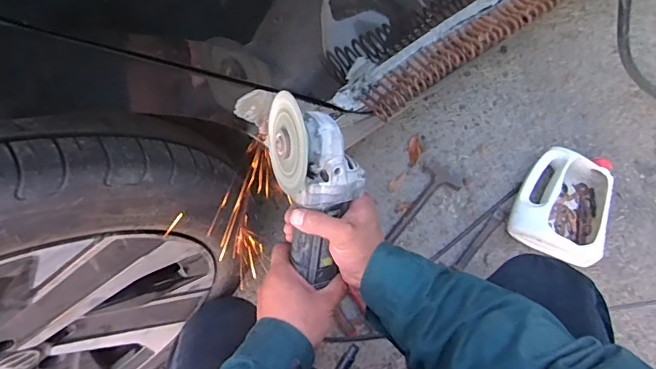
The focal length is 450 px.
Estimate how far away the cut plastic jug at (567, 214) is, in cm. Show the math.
Edges: (586, 156), (545, 254)
Real size ≈ 21.8 cm
Size in the image = √((586 − 545)² + (254 − 156)²) = 106 px
Distance from the camera = focal length × real size ÷ size in the image = 450 × 21.8 ÷ 106 = 92.5 cm
